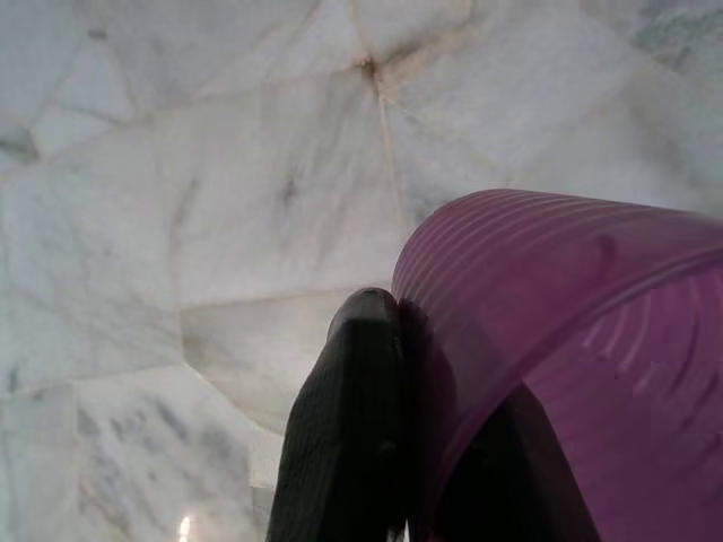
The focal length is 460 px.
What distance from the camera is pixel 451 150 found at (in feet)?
2.166

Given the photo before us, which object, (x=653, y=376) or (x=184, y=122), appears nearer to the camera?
(x=653, y=376)

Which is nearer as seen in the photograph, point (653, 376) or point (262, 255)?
point (653, 376)

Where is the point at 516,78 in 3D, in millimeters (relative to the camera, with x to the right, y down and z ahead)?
(213, -270, 642)

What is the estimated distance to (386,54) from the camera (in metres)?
0.677

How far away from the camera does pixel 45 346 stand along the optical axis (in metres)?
0.823

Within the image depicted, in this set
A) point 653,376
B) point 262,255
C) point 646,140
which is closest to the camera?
point 653,376

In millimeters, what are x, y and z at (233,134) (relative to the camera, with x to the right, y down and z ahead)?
(-215, -219, 742)

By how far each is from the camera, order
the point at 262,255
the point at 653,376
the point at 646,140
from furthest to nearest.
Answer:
the point at 262,255
the point at 646,140
the point at 653,376

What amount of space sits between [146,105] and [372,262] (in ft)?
1.588

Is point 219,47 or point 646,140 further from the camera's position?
point 219,47

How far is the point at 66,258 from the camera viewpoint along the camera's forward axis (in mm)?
812

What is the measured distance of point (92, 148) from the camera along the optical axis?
802mm

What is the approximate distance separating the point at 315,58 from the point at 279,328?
1.394ft

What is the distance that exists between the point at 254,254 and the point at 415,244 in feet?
2.136

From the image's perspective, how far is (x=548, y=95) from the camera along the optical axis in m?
0.635

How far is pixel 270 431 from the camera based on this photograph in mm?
742

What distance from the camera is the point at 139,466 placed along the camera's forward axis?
79.1 centimetres

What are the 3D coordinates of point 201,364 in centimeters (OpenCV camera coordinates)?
(-27.4, 15.8, 76.2)

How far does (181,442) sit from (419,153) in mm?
617

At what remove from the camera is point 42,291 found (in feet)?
2.697

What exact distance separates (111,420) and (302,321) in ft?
1.320

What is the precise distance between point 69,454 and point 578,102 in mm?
1021
